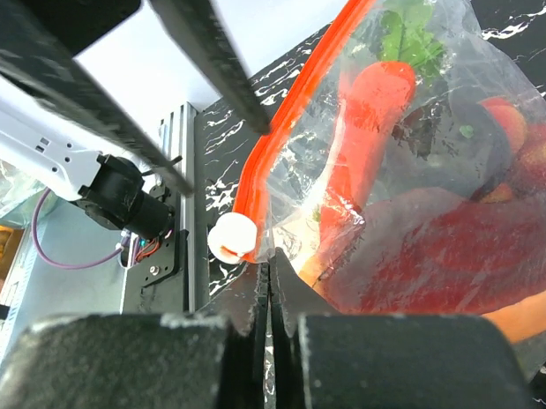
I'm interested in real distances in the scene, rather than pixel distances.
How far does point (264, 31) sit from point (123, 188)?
0.40 meters

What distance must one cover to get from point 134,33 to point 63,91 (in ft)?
2.05

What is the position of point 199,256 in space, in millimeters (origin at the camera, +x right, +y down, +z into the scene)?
(-103, 72, 485)

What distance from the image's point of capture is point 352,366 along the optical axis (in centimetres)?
3.1

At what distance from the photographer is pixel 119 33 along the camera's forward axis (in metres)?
0.62

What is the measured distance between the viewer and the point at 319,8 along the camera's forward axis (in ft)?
2.04

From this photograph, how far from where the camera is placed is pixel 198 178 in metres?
0.58

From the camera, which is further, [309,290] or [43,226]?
[43,226]

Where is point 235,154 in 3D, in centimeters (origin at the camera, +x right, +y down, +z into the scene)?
(-5.9, -7.9, 55.1)

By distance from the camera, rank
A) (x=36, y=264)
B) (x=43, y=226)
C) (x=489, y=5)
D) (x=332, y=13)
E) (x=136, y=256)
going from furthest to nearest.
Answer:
(x=43, y=226) → (x=36, y=264) → (x=332, y=13) → (x=136, y=256) → (x=489, y=5)

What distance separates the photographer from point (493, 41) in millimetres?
386

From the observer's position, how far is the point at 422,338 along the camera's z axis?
0.03 m

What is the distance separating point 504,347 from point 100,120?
0.367ft

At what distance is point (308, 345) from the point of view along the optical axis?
33 millimetres

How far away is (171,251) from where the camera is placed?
503 mm

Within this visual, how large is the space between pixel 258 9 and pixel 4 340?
79.8cm

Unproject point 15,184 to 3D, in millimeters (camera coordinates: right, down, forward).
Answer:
(-572, -44, 759)

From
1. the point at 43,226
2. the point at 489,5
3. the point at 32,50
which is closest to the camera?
the point at 32,50

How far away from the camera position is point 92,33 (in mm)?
128

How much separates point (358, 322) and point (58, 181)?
1.439 feet

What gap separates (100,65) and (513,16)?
2.183 feet

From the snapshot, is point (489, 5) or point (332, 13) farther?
point (332, 13)

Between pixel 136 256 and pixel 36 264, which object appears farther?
pixel 36 264
